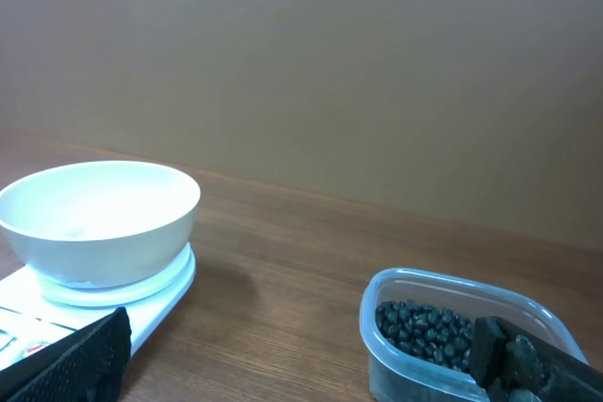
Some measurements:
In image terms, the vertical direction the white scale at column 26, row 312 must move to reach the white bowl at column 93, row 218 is up.
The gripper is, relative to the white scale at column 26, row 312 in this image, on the right.
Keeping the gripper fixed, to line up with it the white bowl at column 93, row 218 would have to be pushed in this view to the right.
